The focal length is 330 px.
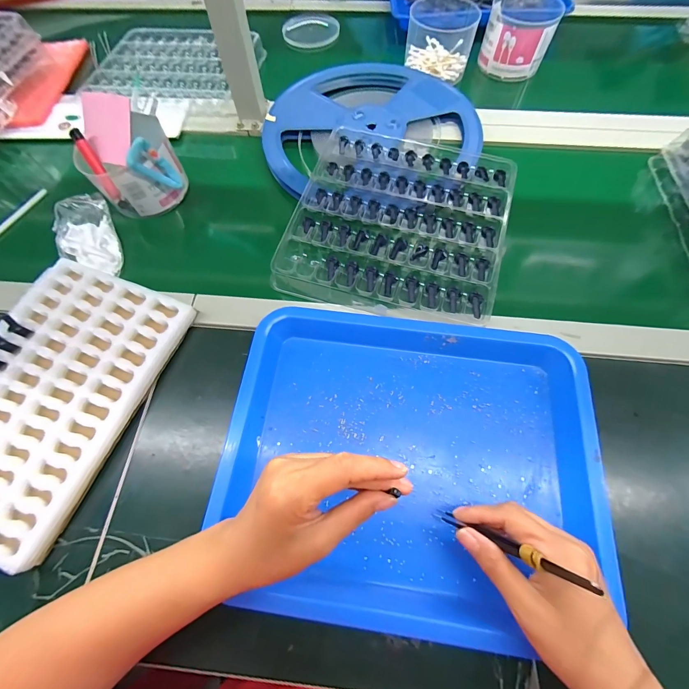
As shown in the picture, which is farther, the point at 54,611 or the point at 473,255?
the point at 473,255

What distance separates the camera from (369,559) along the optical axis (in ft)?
0.94

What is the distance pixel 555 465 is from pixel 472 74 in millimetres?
663

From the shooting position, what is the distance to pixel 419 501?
30.4 cm

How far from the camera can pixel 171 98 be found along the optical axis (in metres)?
0.53

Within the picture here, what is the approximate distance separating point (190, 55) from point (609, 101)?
62.79 inches

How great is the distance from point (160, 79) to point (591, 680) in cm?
86.6

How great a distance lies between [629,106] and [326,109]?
4.686 feet

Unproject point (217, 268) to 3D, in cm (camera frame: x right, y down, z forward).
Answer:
(-22.9, -13.7, 59.5)

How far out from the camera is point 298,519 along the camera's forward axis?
0.19 metres

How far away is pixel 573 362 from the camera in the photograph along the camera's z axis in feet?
1.06

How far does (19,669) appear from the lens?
214 millimetres

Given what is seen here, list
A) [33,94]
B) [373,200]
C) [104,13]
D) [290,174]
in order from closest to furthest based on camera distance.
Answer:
[373,200] < [290,174] < [33,94] < [104,13]

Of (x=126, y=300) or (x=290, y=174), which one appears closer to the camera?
(x=126, y=300)

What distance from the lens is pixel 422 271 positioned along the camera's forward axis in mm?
384

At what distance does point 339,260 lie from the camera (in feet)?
1.28

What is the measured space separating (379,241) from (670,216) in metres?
0.40

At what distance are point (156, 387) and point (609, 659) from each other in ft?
1.38

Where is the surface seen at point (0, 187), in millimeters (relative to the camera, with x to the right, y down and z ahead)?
(-584, -267, 559)

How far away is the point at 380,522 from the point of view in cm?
29.8

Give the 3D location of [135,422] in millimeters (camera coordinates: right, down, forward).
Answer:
(-217, 81, 343)

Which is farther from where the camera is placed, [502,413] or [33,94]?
[33,94]

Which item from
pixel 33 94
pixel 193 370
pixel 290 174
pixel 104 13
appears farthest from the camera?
pixel 104 13
